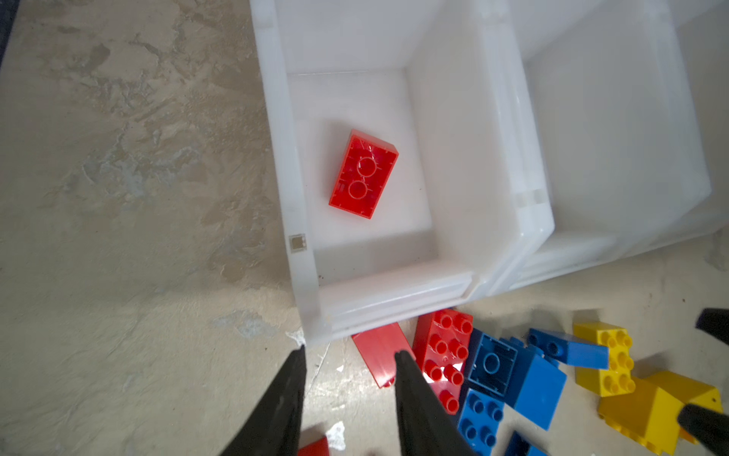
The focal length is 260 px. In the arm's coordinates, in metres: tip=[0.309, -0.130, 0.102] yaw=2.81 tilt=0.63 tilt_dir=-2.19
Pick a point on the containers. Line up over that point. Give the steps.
Containers: pixel (394, 293)
Where the gripper would land: (332, 331)
Offset right in the image ≈ 0.035 m
Offset up in the image ≈ 0.019 m
Image right, in the arm's axes = (cos(yaw), sin(yaw)) = (cos(2.81), sin(2.81)) = (-0.946, 0.326)
Image up, in the arm's axes = (-sin(yaw), cos(yaw)) = (-0.326, -0.946)
Move = offset right × image right + offset up × image up = 0.035 × (-0.946, 0.326) + 0.019 × (-0.326, -0.946) = (-0.039, -0.007) m
Target = tip + move = (0.309, -0.130) + (-0.039, -0.007) = (0.270, -0.137) m
Distance to move = √((-0.039)² + (-0.007)²) = 0.040 m
Lined up to begin with (within 0.02 m)? 0.040 ≥ 0.02, so no
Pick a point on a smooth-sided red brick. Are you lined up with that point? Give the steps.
Smooth-sided red brick: pixel (377, 357)
Where the gripper would land: (332, 331)
Offset right in the image ≈ 0.034 m
Offset up in the image ≈ -0.023 m
Image right, in the arm's axes = (cos(yaw), sin(yaw)) = (cos(2.81), sin(2.81)) = (-0.946, 0.326)
Image up, in the arm's axes = (-sin(yaw), cos(yaw)) = (-0.326, -0.946)
Move = offset right × image right + offset up × image up = 0.034 × (-0.946, 0.326) + (-0.023) × (-0.326, -0.946) = (-0.025, 0.033) m
Target = tip + move = (0.309, -0.130) + (-0.025, 0.033) = (0.284, -0.097) m
Distance to move = √((-0.025)² + 0.033²) = 0.041 m
Lined up (within 0.02 m)? 0.041 ≥ 0.02, so no
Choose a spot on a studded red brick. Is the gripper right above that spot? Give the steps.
Studded red brick: pixel (443, 355)
Where the gripper would land: (332, 331)
Offset right in the image ≈ 0.082 m
Offset up in the image ≈ -0.025 m
Image right, in the arm's axes = (cos(yaw), sin(yaw)) = (cos(2.81), sin(2.81)) = (-0.946, 0.326)
Image up, in the arm's axes = (-sin(yaw), cos(yaw)) = (-0.326, -0.946)
Move = offset right × image right + offset up × image up = 0.082 × (-0.946, 0.326) + (-0.025) × (-0.326, -0.946) = (-0.069, 0.050) m
Target = tip + move = (0.309, -0.130) + (-0.069, 0.050) = (0.240, -0.080) m
Distance to move = √((-0.069)² + 0.050²) = 0.085 m
Lined up (within 0.02 m)? 0.085 ≥ 0.02, so no
